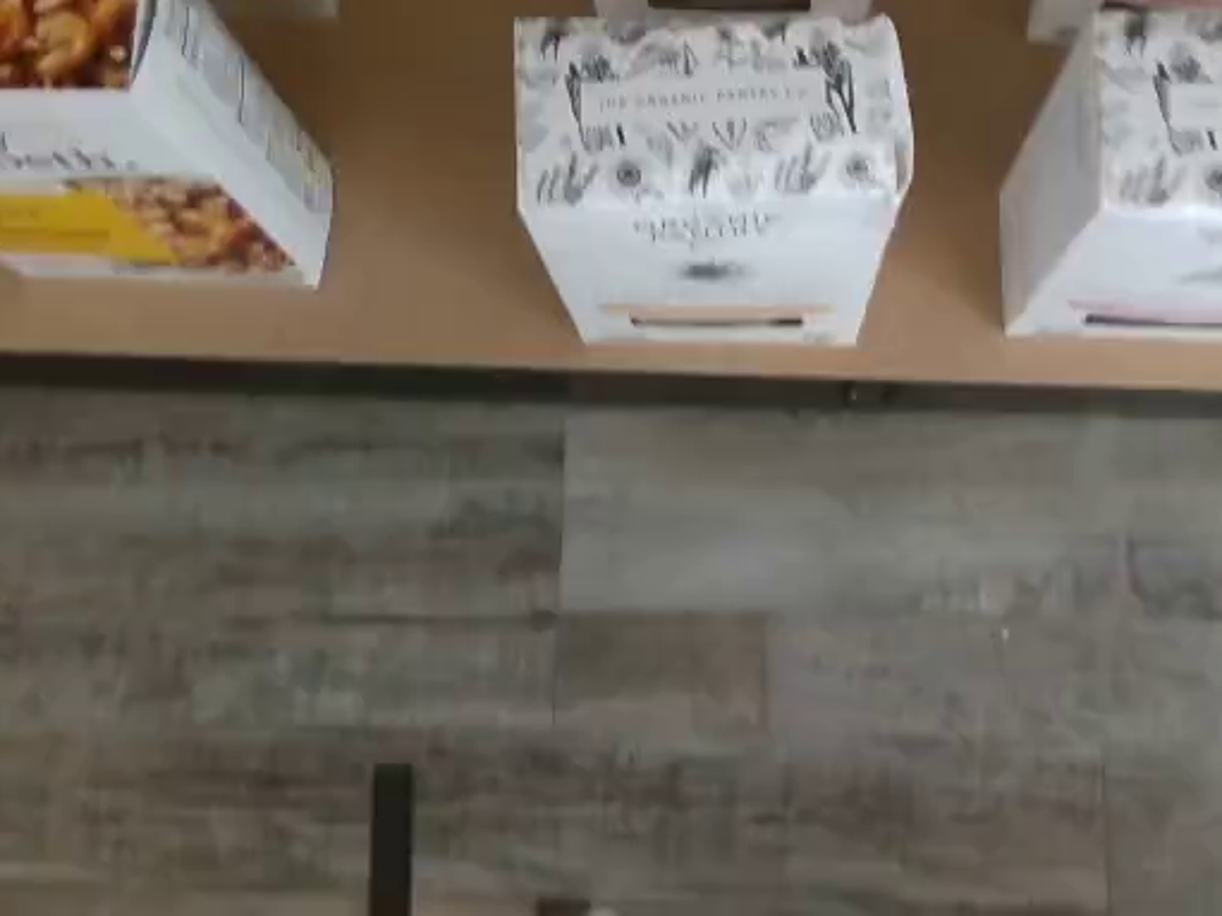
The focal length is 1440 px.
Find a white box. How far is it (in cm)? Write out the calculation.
Pixel: (718, 173)
Edge pixels: (520, 181), (909, 181)
Span in pixels = 909 - 520 = 389 px
Real span ≈ 12.2 cm
Distance from the camera = focal length * real span / span in pixels = 1440 * 12.2 / 389 = 45.2 cm
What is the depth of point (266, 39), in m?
0.661
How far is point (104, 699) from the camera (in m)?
0.671
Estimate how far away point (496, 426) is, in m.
0.695
